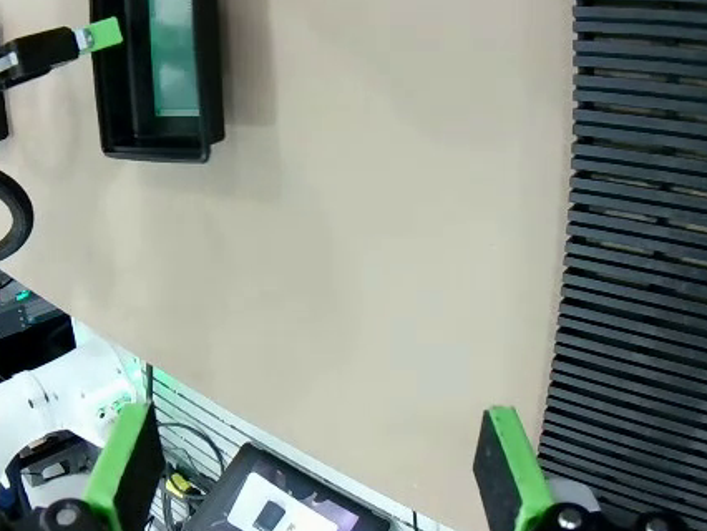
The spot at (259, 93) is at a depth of 0.399 metres.
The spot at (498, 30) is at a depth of 0.285 metres.
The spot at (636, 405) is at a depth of 0.270 metres.
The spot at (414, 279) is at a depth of 0.364 metres.
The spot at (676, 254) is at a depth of 0.241 metres.
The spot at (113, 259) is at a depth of 0.599 metres.
